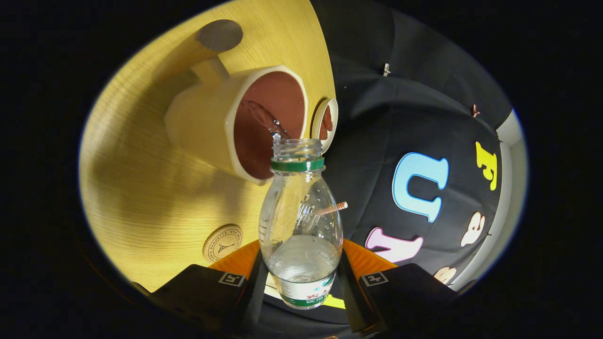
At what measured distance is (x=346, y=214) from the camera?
57.9 centimetres

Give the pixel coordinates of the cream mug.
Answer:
[207, 122]

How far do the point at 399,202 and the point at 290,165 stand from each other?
606 mm

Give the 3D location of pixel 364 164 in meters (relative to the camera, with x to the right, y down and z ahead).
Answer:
(0.245, -0.056, 0.613)

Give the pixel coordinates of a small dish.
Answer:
(325, 124)

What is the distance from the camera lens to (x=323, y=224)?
0.296ft

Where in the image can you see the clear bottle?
(300, 221)

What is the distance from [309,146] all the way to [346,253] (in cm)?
9.5

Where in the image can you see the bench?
(141, 188)

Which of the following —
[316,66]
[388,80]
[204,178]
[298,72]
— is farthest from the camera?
[388,80]

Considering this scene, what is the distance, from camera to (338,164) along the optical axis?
642 mm

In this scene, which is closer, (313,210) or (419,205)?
(313,210)

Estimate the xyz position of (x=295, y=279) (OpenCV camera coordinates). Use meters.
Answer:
(-0.008, 0.087, 0.088)

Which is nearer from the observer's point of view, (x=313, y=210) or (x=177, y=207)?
(x=313, y=210)

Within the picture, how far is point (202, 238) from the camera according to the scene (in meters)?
0.161

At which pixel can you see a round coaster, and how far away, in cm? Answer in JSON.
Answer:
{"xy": [223, 242], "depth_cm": 19.6}

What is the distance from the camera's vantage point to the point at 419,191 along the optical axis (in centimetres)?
51.5

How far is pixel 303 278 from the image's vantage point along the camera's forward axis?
0.088m

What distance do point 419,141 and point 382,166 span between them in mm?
256

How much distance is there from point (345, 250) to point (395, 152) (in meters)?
0.626

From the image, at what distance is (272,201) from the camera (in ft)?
0.297

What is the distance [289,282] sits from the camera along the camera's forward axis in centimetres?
9.0
